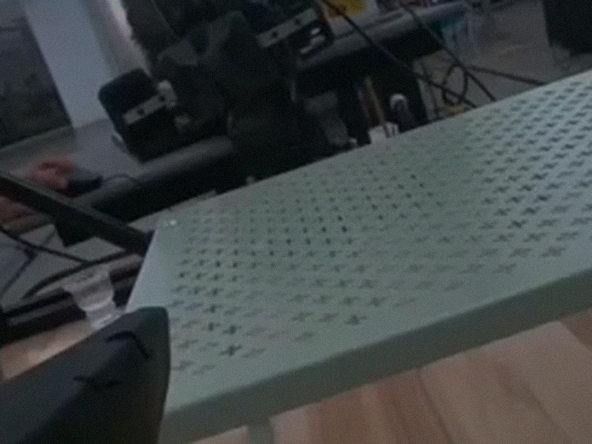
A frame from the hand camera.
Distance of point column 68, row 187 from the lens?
0.959 m
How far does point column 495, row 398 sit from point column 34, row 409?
0.365 m
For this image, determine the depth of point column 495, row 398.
0.401 m
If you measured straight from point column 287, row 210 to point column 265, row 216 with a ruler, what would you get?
0.011 m
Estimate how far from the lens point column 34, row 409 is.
0.073 m
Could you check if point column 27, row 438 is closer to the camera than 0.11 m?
yes
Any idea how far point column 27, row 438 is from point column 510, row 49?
4.260 m
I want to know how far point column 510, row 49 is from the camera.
4.020 m
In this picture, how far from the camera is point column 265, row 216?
0.346 m
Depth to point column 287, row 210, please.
0.344 m
